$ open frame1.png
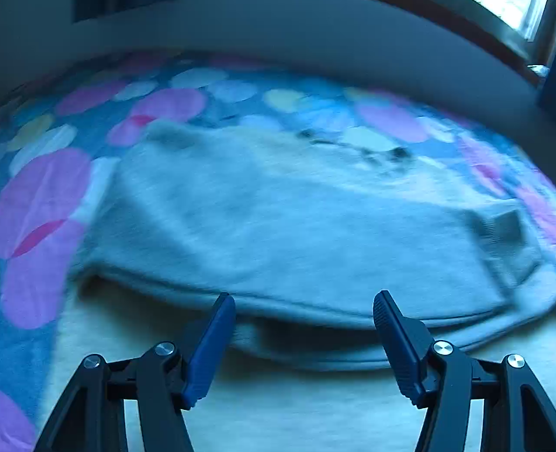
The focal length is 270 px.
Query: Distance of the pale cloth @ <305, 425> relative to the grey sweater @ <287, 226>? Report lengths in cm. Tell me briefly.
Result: Somewhere around 14.3 centimeters.
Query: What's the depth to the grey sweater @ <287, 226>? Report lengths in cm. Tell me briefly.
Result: 20.7 centimeters or so.
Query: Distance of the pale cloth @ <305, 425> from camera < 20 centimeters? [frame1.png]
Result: yes
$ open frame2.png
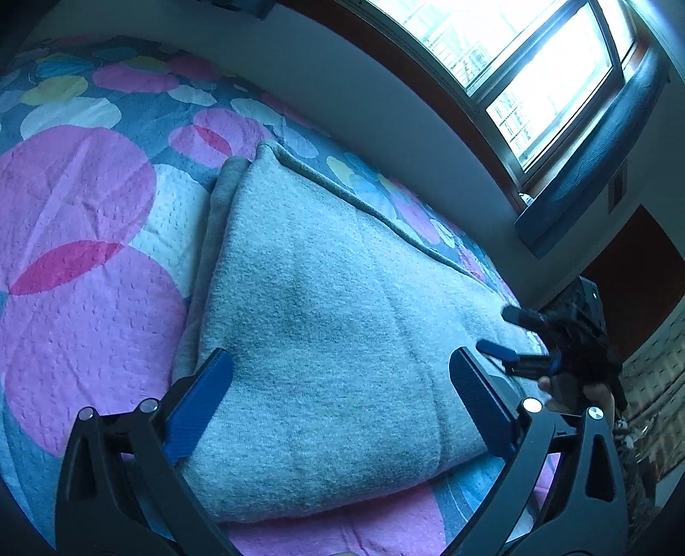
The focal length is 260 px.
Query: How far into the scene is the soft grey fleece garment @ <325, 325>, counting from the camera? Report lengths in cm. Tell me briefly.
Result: 14.5 centimeters.
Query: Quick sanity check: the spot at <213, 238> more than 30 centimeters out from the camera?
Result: no
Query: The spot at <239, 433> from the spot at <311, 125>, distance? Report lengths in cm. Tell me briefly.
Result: Estimated: 57.0 centimeters.
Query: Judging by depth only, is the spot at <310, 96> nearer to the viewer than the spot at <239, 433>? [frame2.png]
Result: no
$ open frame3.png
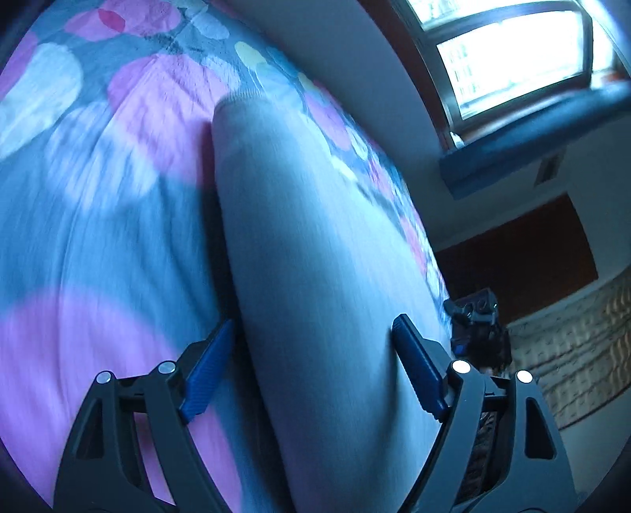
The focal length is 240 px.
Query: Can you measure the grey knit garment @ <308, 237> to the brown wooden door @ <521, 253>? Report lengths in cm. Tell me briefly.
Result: They're about 240.2 centimeters apart.
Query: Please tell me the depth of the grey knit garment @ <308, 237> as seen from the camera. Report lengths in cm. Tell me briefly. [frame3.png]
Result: Its depth is about 10.7 centimeters.
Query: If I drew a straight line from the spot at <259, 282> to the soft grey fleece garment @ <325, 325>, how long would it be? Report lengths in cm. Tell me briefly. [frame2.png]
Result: About 4.3 centimeters.
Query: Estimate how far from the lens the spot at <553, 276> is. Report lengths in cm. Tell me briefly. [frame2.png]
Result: The spot at <553, 276> sits about 157.8 centimeters away.
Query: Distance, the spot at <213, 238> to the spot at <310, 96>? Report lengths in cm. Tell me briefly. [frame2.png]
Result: My estimate is 54.1 centimeters.
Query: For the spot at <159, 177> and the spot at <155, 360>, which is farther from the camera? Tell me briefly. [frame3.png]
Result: the spot at <159, 177>
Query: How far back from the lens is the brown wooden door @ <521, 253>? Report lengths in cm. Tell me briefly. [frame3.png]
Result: 160.3 centimeters, roughly.
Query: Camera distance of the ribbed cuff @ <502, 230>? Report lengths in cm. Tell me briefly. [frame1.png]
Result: Looks like 22.1 centimeters.
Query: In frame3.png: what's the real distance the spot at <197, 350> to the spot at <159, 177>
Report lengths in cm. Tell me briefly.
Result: Somewhere around 9.7 centimeters.
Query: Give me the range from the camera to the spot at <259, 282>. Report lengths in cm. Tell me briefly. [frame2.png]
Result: Close to 13.2 centimeters.
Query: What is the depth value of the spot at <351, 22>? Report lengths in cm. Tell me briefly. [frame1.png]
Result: About 48.2 centimeters from the camera.
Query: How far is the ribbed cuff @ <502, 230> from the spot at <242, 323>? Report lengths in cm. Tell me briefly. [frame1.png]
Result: That's roughly 28.6 centimeters.
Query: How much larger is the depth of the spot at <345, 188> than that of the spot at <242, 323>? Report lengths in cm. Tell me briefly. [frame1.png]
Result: About 13.4 centimeters further away.
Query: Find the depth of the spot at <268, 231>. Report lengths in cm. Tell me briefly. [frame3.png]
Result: The camera is 10.8 centimeters from the spot at <268, 231>.
